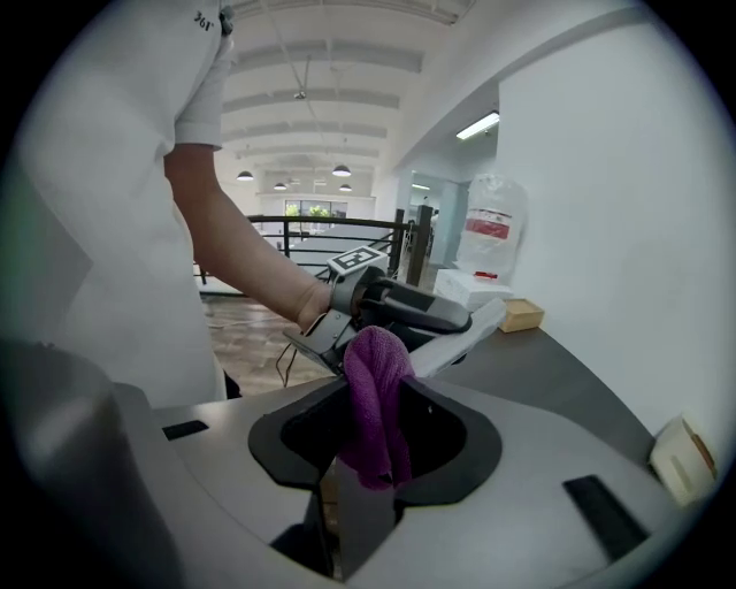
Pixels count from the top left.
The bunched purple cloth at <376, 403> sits 9 centimetres from the camera.
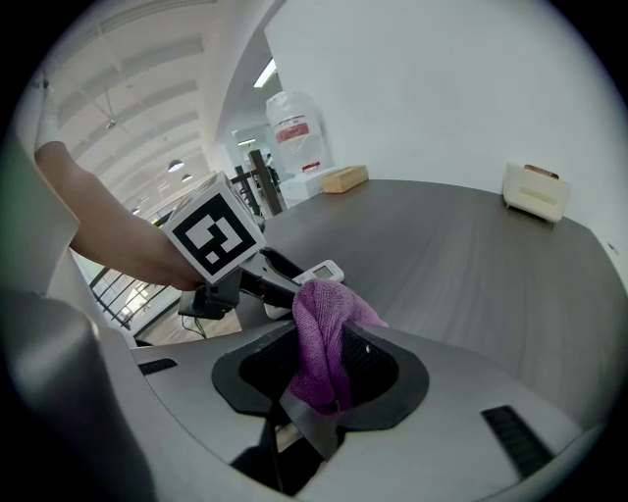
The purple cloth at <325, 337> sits 10 centimetres from the camera.
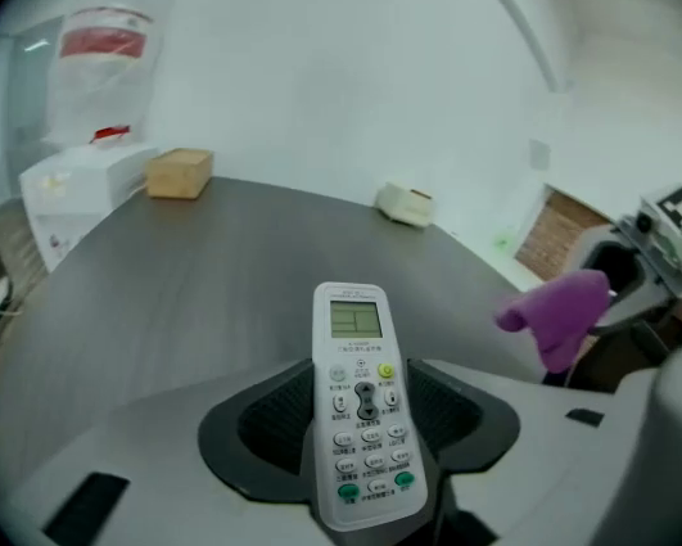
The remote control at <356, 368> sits 10 centimetres from the camera.
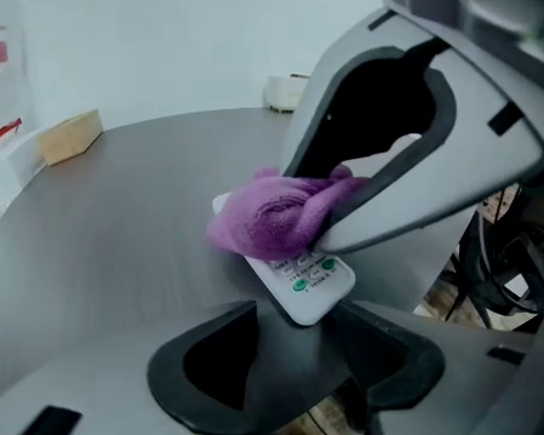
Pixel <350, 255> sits 14 centimetres from the camera.
